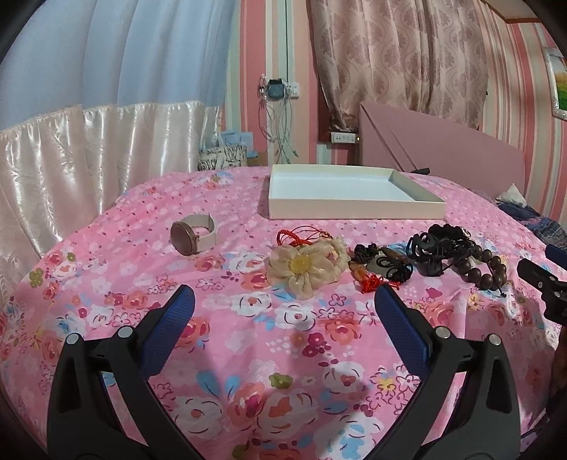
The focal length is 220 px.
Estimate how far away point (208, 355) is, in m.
0.13
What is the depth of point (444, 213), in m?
0.33
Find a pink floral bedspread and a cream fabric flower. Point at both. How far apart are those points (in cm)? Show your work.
Pink floral bedspread: at (274, 374), depth ≈ 12.2 cm
Cream fabric flower: at (300, 270), depth ≈ 20.4 cm
Difference across the image ≈ 6.1 cm
Depth difference = 20.4 - 12.2 = 8.2 cm
Total distance = √(difference across the image² + depth difference²) = √(6.1² + 8.2²) = 10.2 cm
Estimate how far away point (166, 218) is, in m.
0.32
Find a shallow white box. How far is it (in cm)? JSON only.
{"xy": [302, 190], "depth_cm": 44.9}
